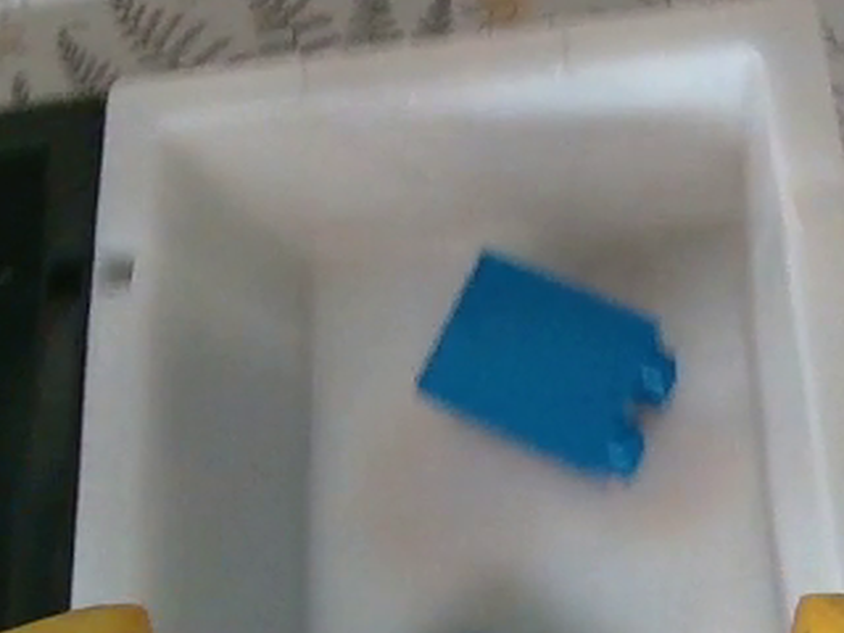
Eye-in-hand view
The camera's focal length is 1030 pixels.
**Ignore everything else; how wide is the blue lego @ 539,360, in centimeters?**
4.0 centimeters

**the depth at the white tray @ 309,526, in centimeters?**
22.4 centimeters

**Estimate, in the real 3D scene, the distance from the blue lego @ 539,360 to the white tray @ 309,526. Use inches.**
2.7 inches

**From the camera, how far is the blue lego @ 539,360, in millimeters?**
196 millimeters

